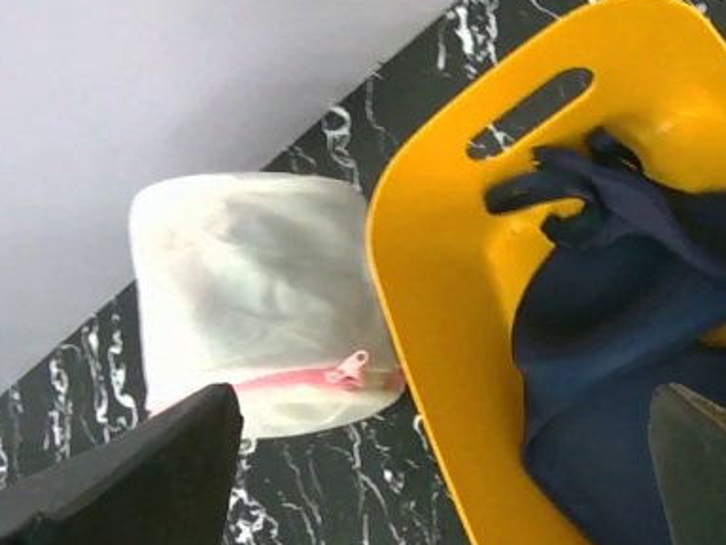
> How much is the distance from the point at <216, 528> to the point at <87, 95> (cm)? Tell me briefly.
About 43.1 cm, straight-line.
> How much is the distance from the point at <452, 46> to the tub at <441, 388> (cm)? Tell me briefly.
Close to 26.4 cm.
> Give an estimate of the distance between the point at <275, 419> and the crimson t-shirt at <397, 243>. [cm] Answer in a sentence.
I can't answer that: there isn't a crimson t-shirt in the photo.
